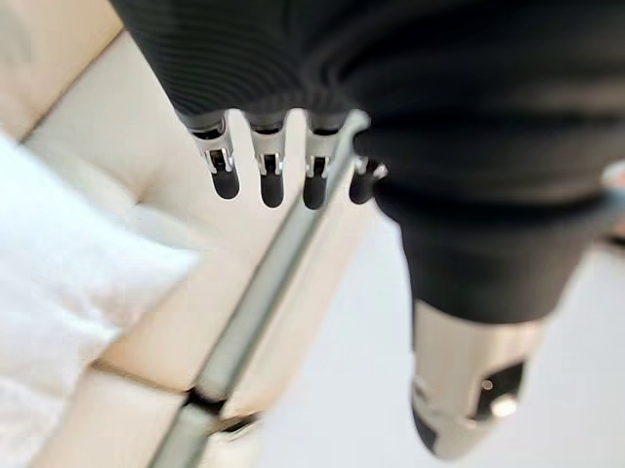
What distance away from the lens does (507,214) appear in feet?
0.216

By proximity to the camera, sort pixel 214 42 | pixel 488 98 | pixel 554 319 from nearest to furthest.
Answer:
pixel 488 98 < pixel 214 42 < pixel 554 319

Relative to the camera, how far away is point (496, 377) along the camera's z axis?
3.64 inches

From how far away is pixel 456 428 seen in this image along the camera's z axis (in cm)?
10.8

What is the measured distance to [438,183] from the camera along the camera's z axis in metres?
0.060

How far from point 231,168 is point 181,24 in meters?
0.101

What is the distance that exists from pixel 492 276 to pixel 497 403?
0.050 m

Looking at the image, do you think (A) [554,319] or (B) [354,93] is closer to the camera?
(B) [354,93]

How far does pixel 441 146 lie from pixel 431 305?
51 mm

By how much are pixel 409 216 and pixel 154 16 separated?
68 millimetres

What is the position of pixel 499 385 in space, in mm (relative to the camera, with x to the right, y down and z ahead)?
(55, 41, 94)

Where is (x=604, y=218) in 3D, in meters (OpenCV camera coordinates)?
(0.061, -0.007, 0.065)

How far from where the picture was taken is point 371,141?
65 millimetres

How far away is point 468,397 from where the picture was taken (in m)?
0.099

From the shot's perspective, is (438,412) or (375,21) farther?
(438,412)

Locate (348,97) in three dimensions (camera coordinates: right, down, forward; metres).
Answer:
(0.006, -0.033, 0.064)

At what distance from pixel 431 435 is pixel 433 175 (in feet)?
0.348

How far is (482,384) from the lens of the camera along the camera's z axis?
95 millimetres

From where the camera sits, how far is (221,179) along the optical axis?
6.60 inches

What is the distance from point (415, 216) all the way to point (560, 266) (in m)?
0.036

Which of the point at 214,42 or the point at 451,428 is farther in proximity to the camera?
the point at 451,428

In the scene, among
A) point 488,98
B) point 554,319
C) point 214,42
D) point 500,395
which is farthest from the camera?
point 554,319

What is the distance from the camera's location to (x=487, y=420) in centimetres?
10.2
